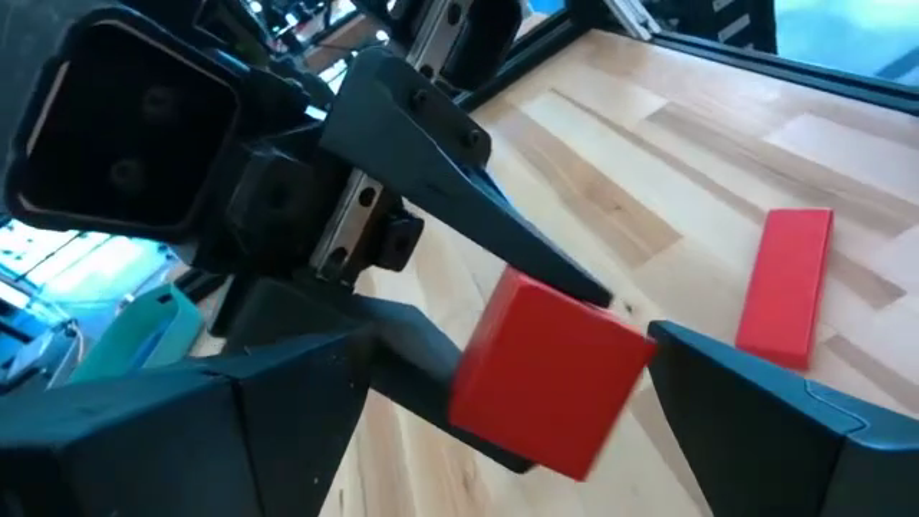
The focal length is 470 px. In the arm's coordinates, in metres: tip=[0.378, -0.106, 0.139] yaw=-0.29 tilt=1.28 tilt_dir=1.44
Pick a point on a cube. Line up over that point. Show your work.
Cube: at (553, 375)
Where the gripper would land: (507, 344)
Offset right in the image ≈ 0.012 m
Offset up in the image ≈ -0.018 m
Image right, in the arm's axes = (cos(yaw), sin(yaw)) = (cos(-0.29), sin(-0.29)) = (0.958, -0.286)
Image up, in the arm's axes = (-sin(yaw), cos(yaw)) = (0.286, 0.958)
Move = offset right · image right + offset up · image up = 0.012 · (0.958, -0.286) + (-0.018) · (0.286, 0.958) = (0.006, -0.021) m
New position = tip + move = (0.378, -0.106) + (0.006, -0.021) = (0.384, -0.127) m
Length of the move = √(0.006² + (-0.021)²) = 0.022 m
Already lined up (within 0.02 m)? 0.022 ≥ 0.02, so no
